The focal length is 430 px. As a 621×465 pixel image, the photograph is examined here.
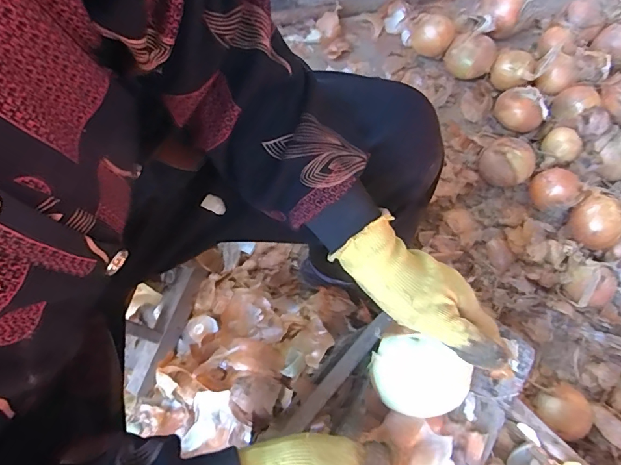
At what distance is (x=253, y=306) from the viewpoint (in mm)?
649

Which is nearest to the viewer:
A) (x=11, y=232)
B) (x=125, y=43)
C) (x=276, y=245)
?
(x=11, y=232)

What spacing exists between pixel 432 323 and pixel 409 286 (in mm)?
30

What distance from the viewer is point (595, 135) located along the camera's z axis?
745 mm

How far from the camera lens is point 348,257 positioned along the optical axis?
311 mm

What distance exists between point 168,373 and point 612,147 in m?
0.81

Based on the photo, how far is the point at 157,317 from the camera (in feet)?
2.21

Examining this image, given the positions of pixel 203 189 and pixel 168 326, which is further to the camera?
pixel 168 326

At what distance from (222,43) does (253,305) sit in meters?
0.46

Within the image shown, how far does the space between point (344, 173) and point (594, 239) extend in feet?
2.01

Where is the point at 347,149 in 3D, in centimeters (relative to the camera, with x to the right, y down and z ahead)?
(2.5, -5.6, 29.0)

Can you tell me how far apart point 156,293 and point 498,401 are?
49.1 cm

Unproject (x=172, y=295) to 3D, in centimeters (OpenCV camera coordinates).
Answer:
(-21.3, 9.8, 66.1)

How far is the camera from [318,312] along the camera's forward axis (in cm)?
64.4

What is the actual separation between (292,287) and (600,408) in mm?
509

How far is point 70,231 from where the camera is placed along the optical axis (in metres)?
0.20

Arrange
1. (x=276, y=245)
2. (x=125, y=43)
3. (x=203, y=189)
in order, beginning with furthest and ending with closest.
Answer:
(x=276, y=245) > (x=203, y=189) > (x=125, y=43)

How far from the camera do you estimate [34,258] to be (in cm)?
18.7

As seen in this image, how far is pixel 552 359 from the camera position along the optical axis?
69.7 cm

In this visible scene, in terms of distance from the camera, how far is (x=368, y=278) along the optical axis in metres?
0.31

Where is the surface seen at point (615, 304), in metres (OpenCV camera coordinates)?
(0.490, 0.116, 0.689)

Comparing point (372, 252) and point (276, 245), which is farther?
point (276, 245)

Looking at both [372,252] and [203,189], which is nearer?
[372,252]
